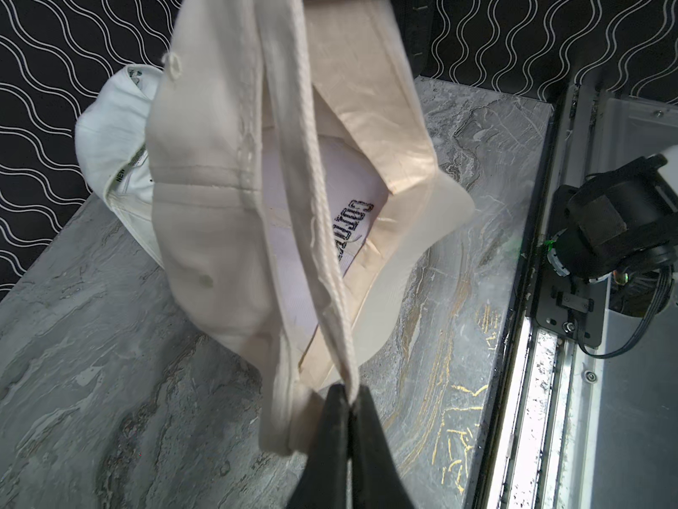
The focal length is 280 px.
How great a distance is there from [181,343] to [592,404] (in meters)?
0.501

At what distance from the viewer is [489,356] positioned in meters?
0.337

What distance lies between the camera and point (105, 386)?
15.68 inches

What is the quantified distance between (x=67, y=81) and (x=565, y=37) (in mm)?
791

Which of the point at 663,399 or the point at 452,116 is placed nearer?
the point at 663,399

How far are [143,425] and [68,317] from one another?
0.670ft

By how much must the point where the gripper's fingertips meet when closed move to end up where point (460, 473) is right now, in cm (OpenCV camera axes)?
(12.4, 17.0, 20.7)

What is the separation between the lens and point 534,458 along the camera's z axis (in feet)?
0.977

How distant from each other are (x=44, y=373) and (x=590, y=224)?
2.247ft

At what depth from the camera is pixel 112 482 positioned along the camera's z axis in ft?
1.168

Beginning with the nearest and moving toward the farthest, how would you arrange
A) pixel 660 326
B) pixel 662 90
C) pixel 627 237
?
pixel 627 237 → pixel 660 326 → pixel 662 90

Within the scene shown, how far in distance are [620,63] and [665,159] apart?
1.051 ft

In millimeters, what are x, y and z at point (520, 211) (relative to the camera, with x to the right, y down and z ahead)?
(261, -58, 392)

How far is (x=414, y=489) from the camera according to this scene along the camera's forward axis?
1.005 feet

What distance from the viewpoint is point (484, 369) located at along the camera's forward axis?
33.3 centimetres

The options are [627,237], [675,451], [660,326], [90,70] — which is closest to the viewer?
[627,237]

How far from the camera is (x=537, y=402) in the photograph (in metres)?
0.314

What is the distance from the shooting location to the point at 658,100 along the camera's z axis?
41.0cm

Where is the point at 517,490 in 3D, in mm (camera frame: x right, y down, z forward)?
(183, 225, 292)

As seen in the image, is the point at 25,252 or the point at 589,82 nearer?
the point at 589,82

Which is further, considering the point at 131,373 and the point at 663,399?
the point at 131,373

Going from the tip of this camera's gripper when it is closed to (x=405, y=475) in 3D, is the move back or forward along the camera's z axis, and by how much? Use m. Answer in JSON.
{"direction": "forward", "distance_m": 0.214}

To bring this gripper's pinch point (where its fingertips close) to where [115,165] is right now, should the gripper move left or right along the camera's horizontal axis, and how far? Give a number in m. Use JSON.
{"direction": "left", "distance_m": 0.244}

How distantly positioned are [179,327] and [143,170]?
20.0cm

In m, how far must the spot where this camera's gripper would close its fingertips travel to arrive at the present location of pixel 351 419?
0.017

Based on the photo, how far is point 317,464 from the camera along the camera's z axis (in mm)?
65

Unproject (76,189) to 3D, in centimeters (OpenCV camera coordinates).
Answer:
(-47.1, -11.0, 52.9)
